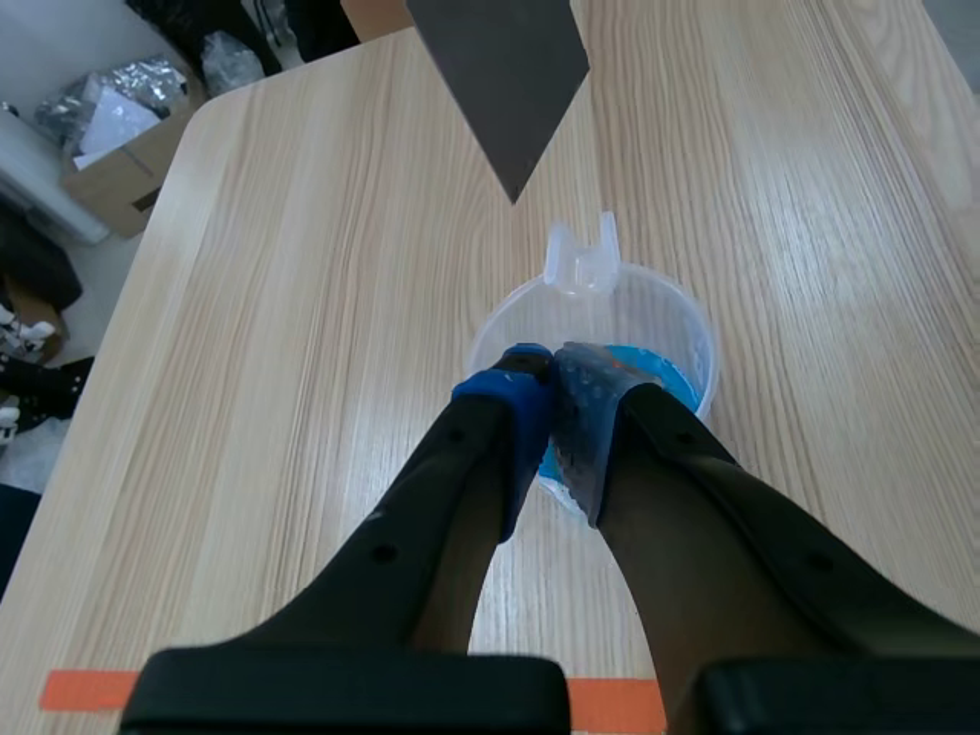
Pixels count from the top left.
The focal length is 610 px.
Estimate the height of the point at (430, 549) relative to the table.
213 millimeters.
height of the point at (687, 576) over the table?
186 millimeters.
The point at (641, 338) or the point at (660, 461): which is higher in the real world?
The point at (660, 461).
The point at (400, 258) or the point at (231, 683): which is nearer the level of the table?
The point at (400, 258).
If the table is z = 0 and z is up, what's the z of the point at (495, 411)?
193 millimeters.
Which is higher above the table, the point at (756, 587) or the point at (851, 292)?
The point at (756, 587).
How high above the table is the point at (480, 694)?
230 millimeters.
